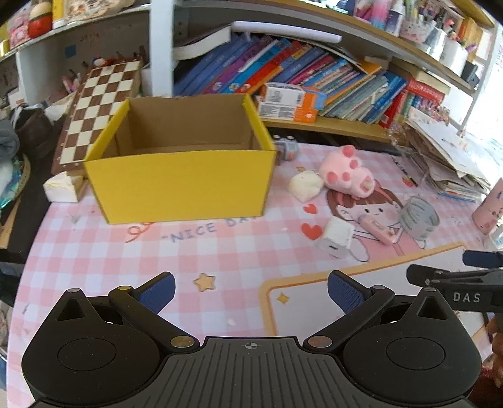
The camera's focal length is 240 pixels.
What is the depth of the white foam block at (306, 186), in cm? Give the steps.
Real size ≈ 5.1 cm
Edges: (295, 175), (316, 195)
Size in the image = √((316 − 295)² + (195 − 175)²) = 29 px
Distance from the camera = focal length × real size / size in the image = 240 × 5.1 / 29 = 42.2 cm
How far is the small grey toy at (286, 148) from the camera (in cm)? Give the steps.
Real size ≈ 4.7 cm
Edges: (286, 137), (286, 160)
Size in the image = 160 − 137 = 23 px
Distance from the camera = focal length × real size / size in the image = 240 × 4.7 / 23 = 49.0 cm
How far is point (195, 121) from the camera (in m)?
0.429
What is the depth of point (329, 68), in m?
0.472
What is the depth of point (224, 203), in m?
0.324
